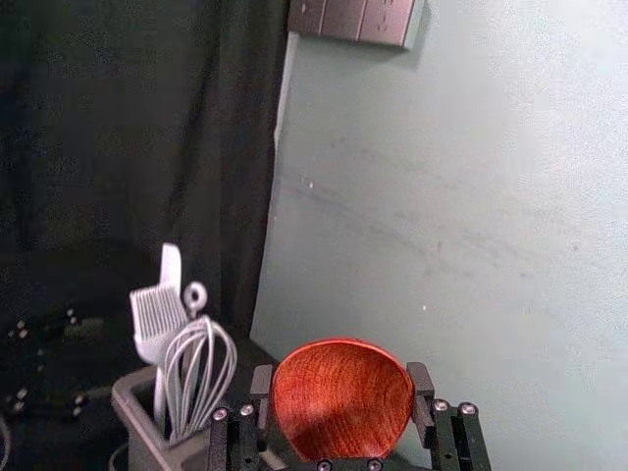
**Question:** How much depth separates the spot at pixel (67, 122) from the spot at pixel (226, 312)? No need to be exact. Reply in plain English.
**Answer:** Roughly 35 centimeters farther from the camera.

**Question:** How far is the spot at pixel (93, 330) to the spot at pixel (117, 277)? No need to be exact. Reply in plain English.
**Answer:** approx 33 centimeters

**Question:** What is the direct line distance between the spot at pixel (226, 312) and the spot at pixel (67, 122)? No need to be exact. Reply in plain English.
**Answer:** I'd say 56 centimeters.

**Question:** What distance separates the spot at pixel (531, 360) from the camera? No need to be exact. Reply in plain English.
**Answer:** I'd say 64 centimeters.

